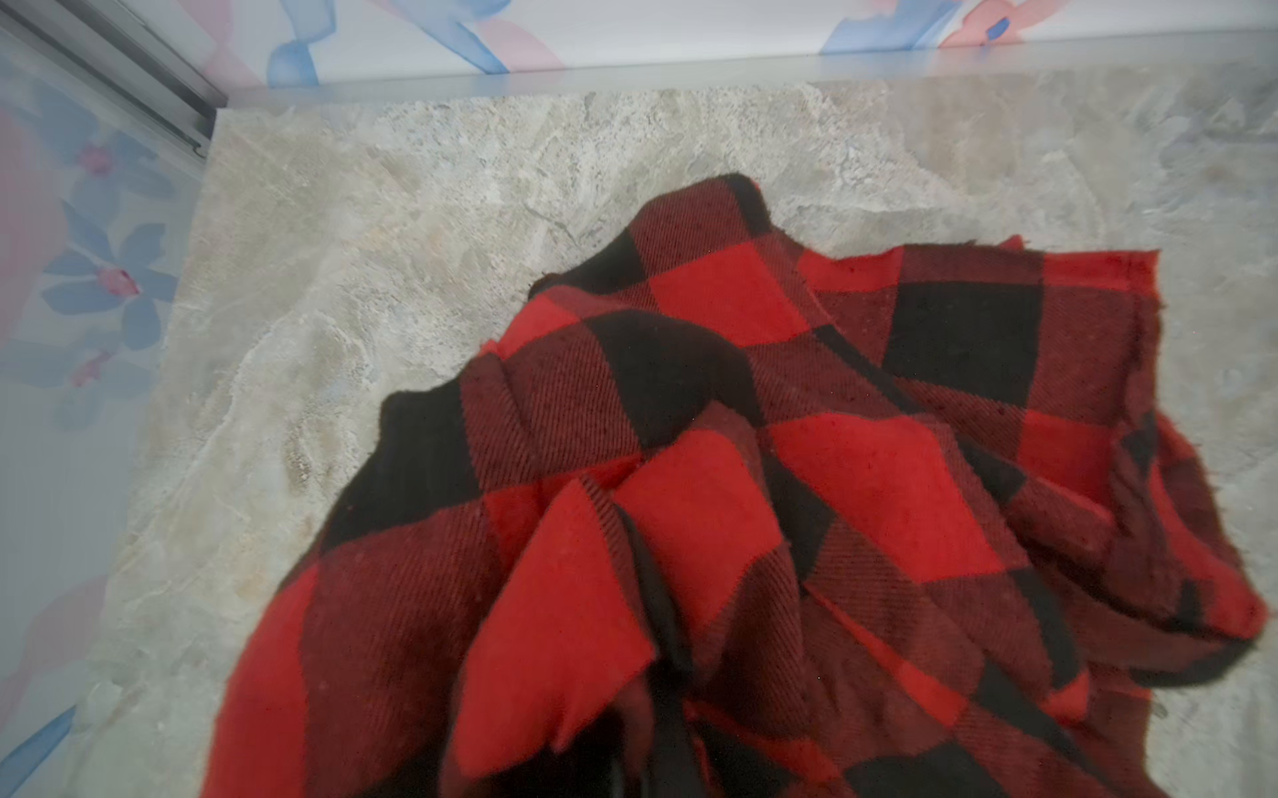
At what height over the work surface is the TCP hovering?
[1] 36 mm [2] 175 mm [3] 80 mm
3
